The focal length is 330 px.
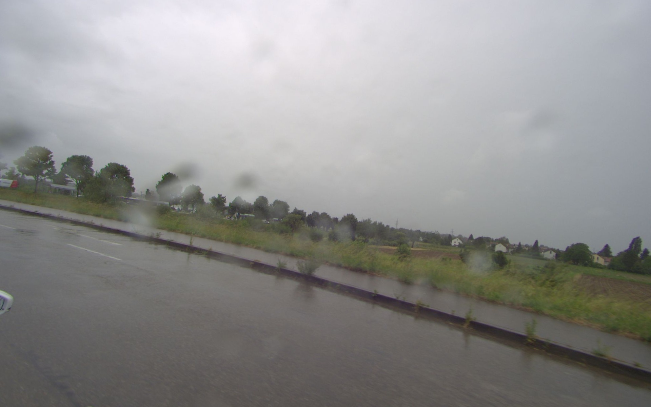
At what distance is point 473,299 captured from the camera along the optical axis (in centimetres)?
813

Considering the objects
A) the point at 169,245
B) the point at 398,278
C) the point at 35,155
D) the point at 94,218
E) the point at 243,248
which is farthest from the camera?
the point at 35,155

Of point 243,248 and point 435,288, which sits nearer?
point 435,288

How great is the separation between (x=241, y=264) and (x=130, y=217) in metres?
10.8

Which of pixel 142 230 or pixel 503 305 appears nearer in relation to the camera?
pixel 503 305

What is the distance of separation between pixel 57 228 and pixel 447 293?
45.9 feet

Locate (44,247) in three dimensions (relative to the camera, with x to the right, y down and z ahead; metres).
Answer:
(-7.15, 0.84, 8.46)

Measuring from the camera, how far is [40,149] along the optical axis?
229 feet

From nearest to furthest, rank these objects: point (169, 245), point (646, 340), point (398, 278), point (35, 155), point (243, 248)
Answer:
point (646, 340) → point (398, 278) → point (169, 245) → point (243, 248) → point (35, 155)

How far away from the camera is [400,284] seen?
30.1ft

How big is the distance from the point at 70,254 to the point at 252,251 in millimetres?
5540

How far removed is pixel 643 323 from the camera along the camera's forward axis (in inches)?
263

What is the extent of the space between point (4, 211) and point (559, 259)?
24.9 metres

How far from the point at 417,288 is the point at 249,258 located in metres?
5.22

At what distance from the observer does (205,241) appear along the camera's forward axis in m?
13.5

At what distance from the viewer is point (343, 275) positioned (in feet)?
32.0

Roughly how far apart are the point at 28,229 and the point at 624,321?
1686cm

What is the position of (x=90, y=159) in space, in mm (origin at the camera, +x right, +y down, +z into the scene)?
(-56145, -12137, 79233)

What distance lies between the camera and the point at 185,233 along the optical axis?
1466 centimetres

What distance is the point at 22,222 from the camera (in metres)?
13.0

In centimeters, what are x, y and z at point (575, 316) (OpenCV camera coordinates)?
(525, 210, 706)

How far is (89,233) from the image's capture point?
519 inches

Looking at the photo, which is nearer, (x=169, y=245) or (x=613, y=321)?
(x=613, y=321)
